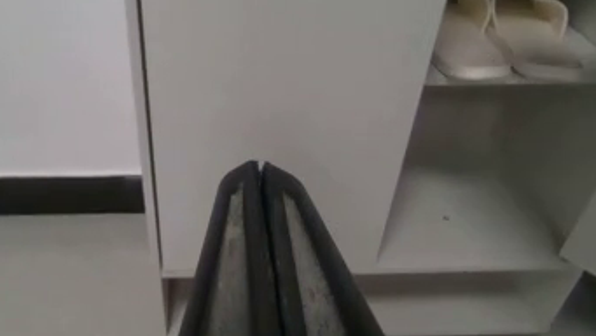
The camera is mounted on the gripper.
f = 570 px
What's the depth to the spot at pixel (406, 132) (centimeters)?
I'd say 52.3 centimeters.
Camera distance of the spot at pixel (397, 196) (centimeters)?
The spot at pixel (397, 196) sits about 72.3 centimeters away.
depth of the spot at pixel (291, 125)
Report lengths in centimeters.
The camera is 49.5 centimeters from the spot at pixel (291, 125).
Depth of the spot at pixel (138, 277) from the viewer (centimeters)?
Looks like 73.1 centimeters.
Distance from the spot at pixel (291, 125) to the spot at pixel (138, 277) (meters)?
roughly 0.360 meters
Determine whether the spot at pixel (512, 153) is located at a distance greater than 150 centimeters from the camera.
Nope.
